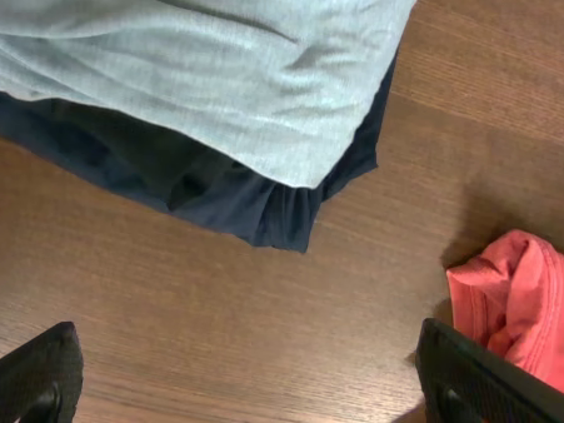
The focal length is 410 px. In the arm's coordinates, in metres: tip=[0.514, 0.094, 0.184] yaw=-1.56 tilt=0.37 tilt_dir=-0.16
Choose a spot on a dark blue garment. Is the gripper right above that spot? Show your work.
Dark blue garment: pixel (253, 208)
Going straight down, the gripper lands at: (234, 229)
Gap right in the picture ≈ 0.011 m
Gap up in the picture ≈ 0.014 m
Picture right, in the arm's axes = (cos(yaw), sin(yaw)) = (cos(-1.56), sin(-1.56)) = (0.011, -1.000)
Picture up, in the arm's axes = (-sin(yaw), cos(yaw)) = (1.000, 0.011)
Move = gap right × picture right + gap up × picture up = 0.011 × (0.011, -1.000) + 0.014 × (1.000, 0.011) = (0.014, -0.011) m
Goal = tip + move = (0.514, 0.094) + (0.014, -0.011) = (0.528, 0.083) m
Distance to move = √(0.014² + (-0.011)²) = 0.018 m
Lined up (within 0.02 m)? 0.018 < 0.02, so yes
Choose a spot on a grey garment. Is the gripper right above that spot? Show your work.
Grey garment: pixel (241, 58)
Going straight down, the gripper lands at: (234, 229)
Gap right in the picture ≈ 0.002 m
Gap up in the picture ≈ 0.089 m
Picture right, in the arm's axes = (cos(yaw), sin(yaw)) = (cos(-1.56), sin(-1.56)) = (0.011, -1.000)
Picture up, in the arm's axes = (-sin(yaw), cos(yaw)) = (1.000, 0.011)
Move = gap right × picture right + gap up × picture up = 0.002 × (0.011, -1.000) + 0.089 × (1.000, 0.011) = (0.089, -0.001) m
Goal = tip + move = (0.514, 0.094) + (0.089, -0.001) = (0.603, 0.093) m
Distance to move = √(0.089² + (-0.001)²) = 0.089 m
Lined up (within 0.02 m)? 0.089 ≥ 0.02, so no
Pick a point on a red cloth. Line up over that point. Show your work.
Red cloth: pixel (549, 315)
Going straight down, the gripper lands at: (234, 229)
Gap right in the picture ≈ 0.202 m
Gap up in the picture ≈ -0.054 m
Picture right, in the arm's axes = (cos(yaw), sin(yaw)) = (cos(-1.56), sin(-1.56)) = (0.011, -1.000)
Picture up, in the arm's axes = (-sin(yaw), cos(yaw)) = (1.000, 0.011)
Move = gap right × picture right + gap up × picture up = 0.202 × (0.011, -1.000) + (-0.054) × (1.000, 0.011) = (-0.052, -0.203) m
Goal = tip + move = (0.514, 0.094) + (-0.052, -0.203) = (0.462, -0.109) m
Distance to move = √((-0.052)² + (-0.203)²) = 0.210 m
Lined up before the move (within 0.02 m)? 0.210 ≥ 0.02, so no
